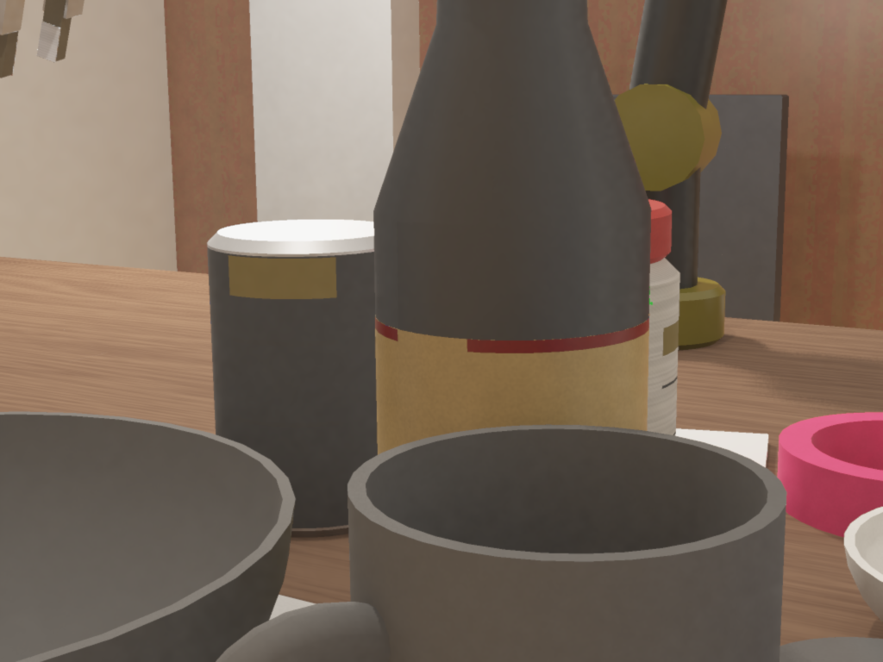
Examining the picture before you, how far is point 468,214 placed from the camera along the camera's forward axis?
26.1cm

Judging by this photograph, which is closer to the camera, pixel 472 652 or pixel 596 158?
pixel 472 652

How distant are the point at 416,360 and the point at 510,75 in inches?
2.38

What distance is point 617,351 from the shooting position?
0.272m

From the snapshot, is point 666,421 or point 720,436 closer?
point 666,421

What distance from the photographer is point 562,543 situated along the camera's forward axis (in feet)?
0.852

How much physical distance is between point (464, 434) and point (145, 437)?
161 millimetres

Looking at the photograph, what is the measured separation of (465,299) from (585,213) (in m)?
0.029

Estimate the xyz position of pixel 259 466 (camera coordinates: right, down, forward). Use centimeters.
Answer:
(-4.7, 3.5, 34.6)

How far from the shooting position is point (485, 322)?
26.3 centimetres

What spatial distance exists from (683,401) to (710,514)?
0.445 metres

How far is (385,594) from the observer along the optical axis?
0.204 metres

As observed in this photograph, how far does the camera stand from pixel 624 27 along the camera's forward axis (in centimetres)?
372.9

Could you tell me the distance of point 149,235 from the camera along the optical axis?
168.65 inches

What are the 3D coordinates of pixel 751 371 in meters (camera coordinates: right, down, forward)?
(0.174, 0.023, 0.745)

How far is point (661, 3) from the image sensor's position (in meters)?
0.775
